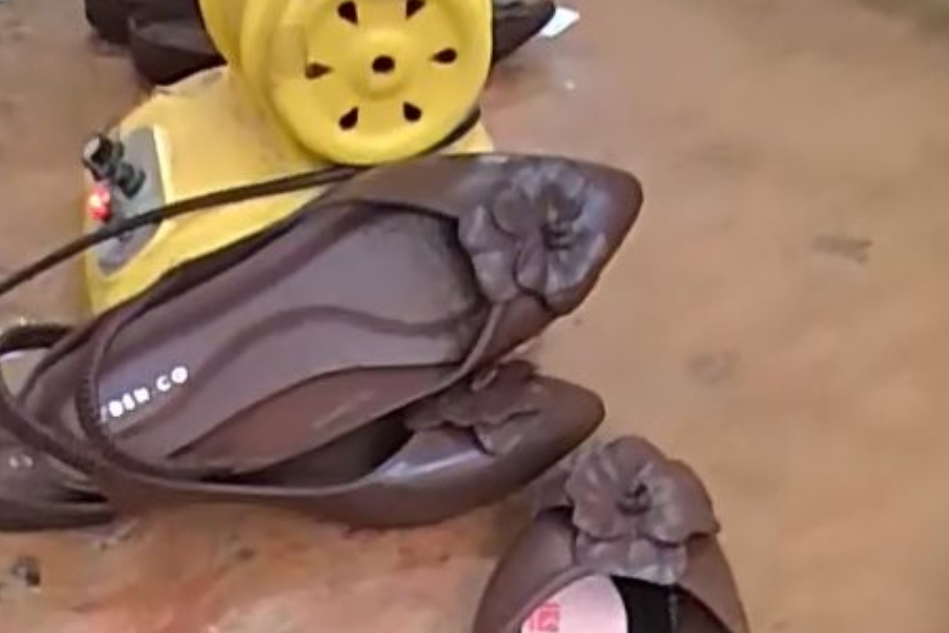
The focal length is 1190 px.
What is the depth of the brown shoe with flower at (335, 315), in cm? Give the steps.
Endpoints: (105, 433), (629, 173)
Actual size ≈ 24.6 cm
Size in pixels = √((629 - 105)² + (433 - 173)²) = 585 px
Depth = focal length · actual size / size in pixels = 1190 · 24.6 / 585 = 50.0 cm
